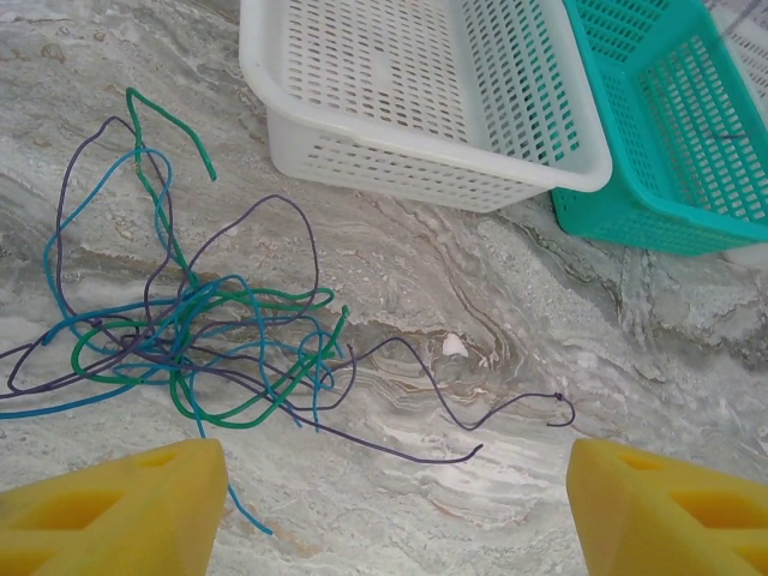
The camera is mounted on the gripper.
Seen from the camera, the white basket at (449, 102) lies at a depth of 45cm.
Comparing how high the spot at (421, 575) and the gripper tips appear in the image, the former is lower.
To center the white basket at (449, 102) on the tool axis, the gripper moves 5cm to the right and 4cm up.
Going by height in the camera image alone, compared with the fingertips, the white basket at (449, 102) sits higher.
